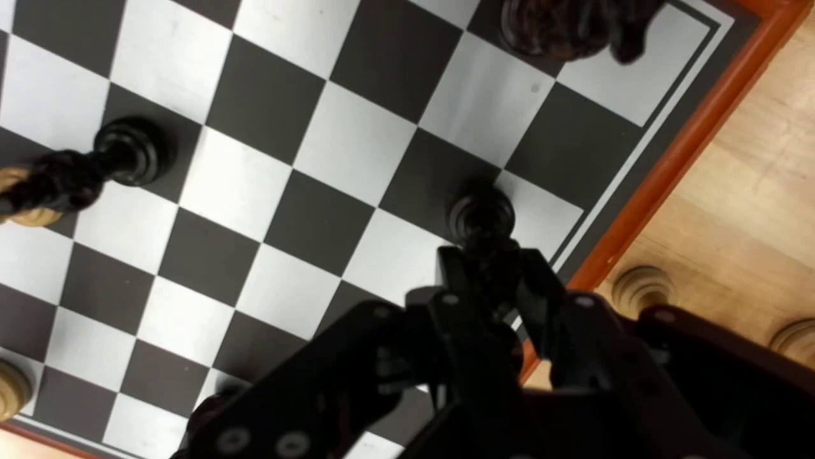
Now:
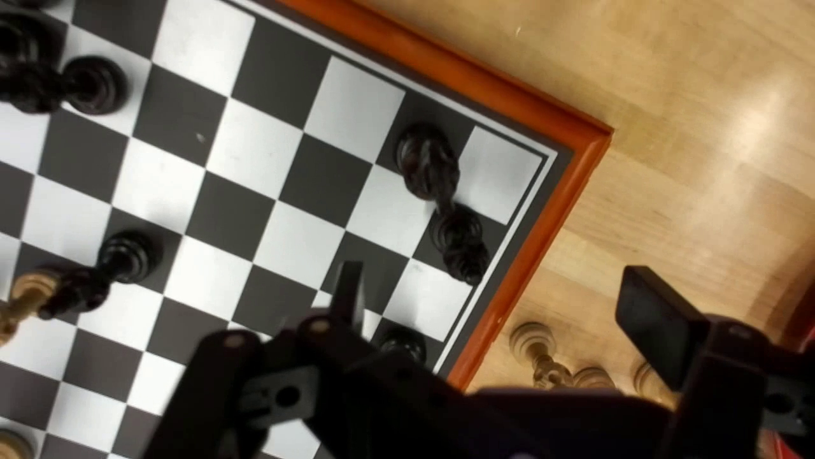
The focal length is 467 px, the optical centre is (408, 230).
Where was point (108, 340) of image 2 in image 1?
[112, 259]
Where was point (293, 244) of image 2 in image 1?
[346, 142]
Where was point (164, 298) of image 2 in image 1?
[179, 209]
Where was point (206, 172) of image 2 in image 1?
[234, 36]
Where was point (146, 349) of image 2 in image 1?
[159, 273]
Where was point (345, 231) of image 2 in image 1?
[417, 127]
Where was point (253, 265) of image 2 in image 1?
[293, 170]
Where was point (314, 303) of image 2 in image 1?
[371, 224]
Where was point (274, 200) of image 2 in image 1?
[323, 80]
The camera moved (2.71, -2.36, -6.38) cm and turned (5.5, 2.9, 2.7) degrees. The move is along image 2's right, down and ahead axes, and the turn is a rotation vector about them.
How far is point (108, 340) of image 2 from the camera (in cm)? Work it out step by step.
In image 1: (112, 259)
Lens distortion: small
Without the rotation = (112, 259) rotated by (-5.5, -2.9, -2.7) degrees = (77, 321)
Disparity in x = 77 − 108 = -31 px
Pixels from centre = 77 − 408 = -331 px
Depth = (focal length × move right − pixels from centre × move ahead) ÷ disparity = (467 × 2.71 − (-331) × (-6.38)) ÷ (-31) = (1265.57 − 2111.78) ÷ (-31) = -846.21 ÷ (-31) = 27.3 cm
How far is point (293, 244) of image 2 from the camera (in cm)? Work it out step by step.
In image 1: (346, 142)
Lens distortion: small
Without the rotation = (346, 142) rotated by (-5.5, -2.9, -2.7) degrees = (320, 191)
Disparity in y = 191 − 244 = -53 px
Pixels from centre = 191 − 230 = -39 px
Depth = (focal length × move down − pixels from centre × move ahead) ÷ disparity = (467 × (-2.36) − (-39) × (-6.38)) ÷ (-53) = (-1102.12 − 248.82) ÷ (-53) = -1350.94 ÷ (-53) = 25.5 cm
